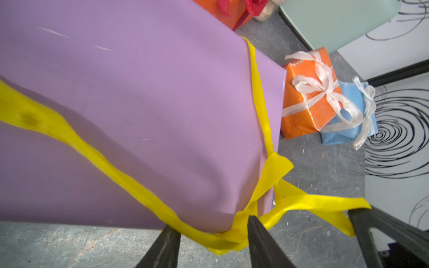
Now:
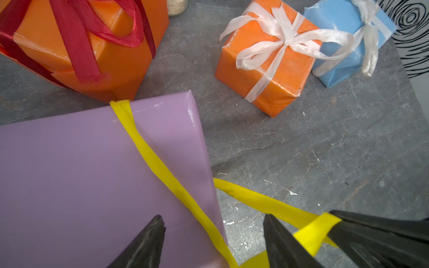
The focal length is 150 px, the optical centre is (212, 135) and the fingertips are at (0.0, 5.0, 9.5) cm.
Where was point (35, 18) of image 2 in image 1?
out of view
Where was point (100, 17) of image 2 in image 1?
out of view
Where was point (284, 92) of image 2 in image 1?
[311, 122]
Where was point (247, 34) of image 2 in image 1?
[307, 67]
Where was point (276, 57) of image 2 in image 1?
[317, 96]
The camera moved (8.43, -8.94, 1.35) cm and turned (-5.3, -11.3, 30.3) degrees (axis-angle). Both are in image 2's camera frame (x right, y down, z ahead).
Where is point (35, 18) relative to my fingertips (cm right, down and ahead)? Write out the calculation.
In image 1: out of view, so can't triangulate
Depth by eye ≈ 14.3 cm
Right of the camera ≈ -16.9 cm
Down from the camera ≈ -10.5 cm
From the fingertips = (right, down, depth) − fingertips = (-16.9, -10.5, 14.3) − (0.0, 5.0, 9.5) = (-16.9, -15.5, 4.8) cm
If I closed now, would that point be between the fingertips? no
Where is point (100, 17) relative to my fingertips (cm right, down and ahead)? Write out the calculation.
In image 1: out of view, so can't triangulate
Depth by eye ≈ 15.3 cm
Right of the camera ≈ -11.5 cm
Down from the camera ≈ -11.3 cm
From the fingertips = (right, down, depth) − fingertips = (-11.5, -11.3, 15.3) − (0.0, 5.0, 9.5) = (-11.5, -16.3, 5.8) cm
If I closed now, would that point be between the fingertips? no
